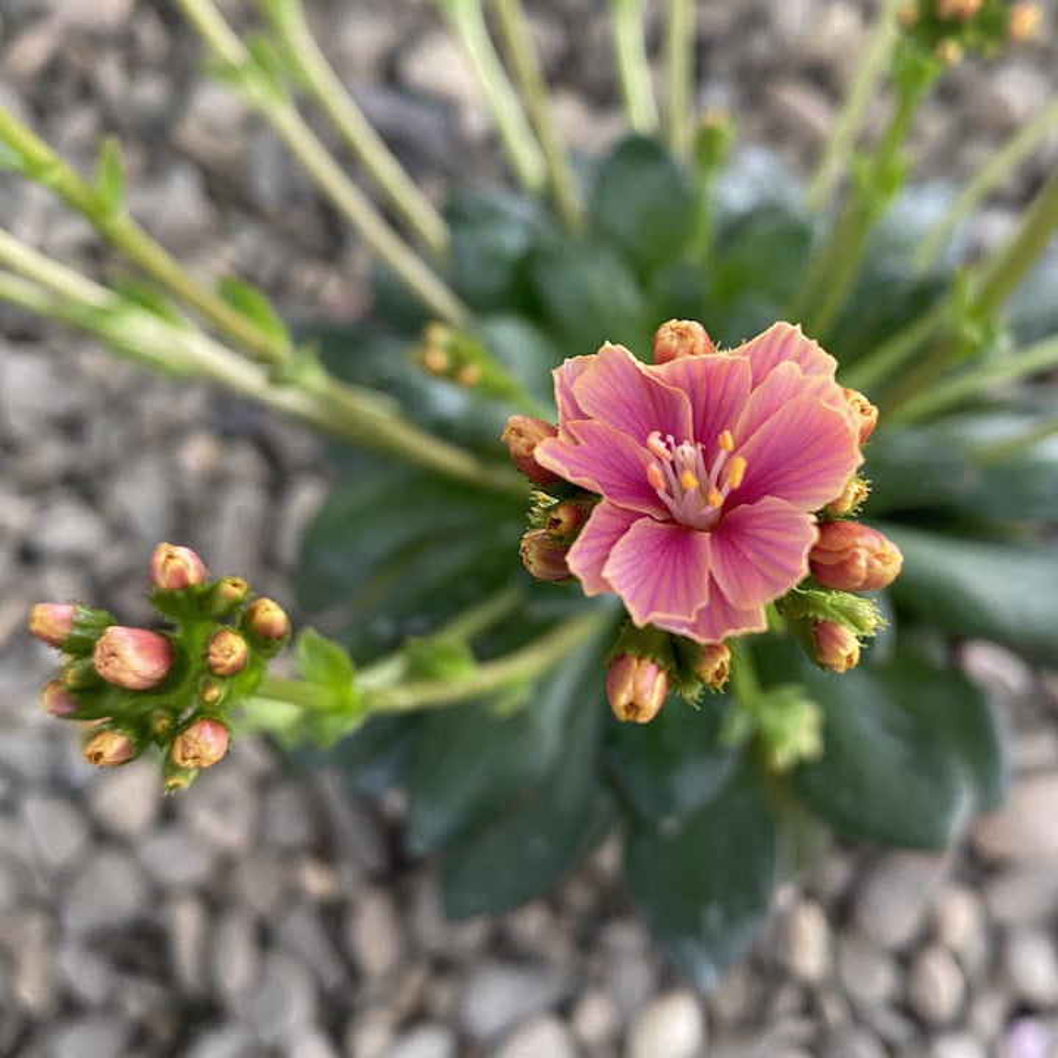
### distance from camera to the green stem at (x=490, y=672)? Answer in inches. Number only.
7.9

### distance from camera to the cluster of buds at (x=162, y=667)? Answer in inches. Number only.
6.3

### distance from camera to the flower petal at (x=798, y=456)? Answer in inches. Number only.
5.6

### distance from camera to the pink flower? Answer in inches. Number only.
5.9

